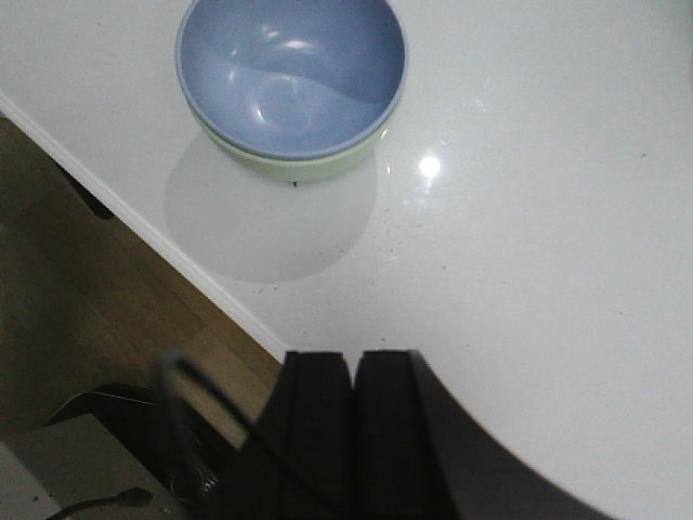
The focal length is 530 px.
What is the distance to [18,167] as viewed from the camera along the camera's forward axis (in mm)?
1149

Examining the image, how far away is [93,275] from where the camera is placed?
105.8cm

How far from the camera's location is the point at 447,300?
33.0 centimetres

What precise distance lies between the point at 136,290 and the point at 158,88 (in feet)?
2.434

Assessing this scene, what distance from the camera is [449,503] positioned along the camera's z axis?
71 mm

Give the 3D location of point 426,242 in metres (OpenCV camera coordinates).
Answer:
(0.054, -0.003, 0.345)

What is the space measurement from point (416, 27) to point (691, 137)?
0.214 metres

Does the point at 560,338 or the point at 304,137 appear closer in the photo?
the point at 560,338

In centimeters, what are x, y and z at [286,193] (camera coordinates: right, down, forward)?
(-3.8, -3.6, 35.6)

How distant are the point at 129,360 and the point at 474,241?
0.837m

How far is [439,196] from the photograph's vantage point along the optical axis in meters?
0.358

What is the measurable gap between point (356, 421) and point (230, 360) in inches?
37.31

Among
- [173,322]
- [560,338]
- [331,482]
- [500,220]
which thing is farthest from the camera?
[173,322]

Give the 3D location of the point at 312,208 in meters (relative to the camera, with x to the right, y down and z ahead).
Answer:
(-0.020, -0.026, 0.352)

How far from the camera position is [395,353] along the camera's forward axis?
11.3cm

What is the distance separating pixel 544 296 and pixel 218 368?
777 mm

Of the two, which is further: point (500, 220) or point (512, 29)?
point (512, 29)

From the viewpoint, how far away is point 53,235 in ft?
3.574

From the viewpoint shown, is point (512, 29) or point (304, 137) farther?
point (512, 29)

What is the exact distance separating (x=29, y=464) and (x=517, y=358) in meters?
0.614

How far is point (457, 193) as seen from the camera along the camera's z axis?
359 mm

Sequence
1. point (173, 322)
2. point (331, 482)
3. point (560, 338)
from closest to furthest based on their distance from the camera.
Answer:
point (331, 482), point (560, 338), point (173, 322)

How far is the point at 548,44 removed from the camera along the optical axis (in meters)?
0.412
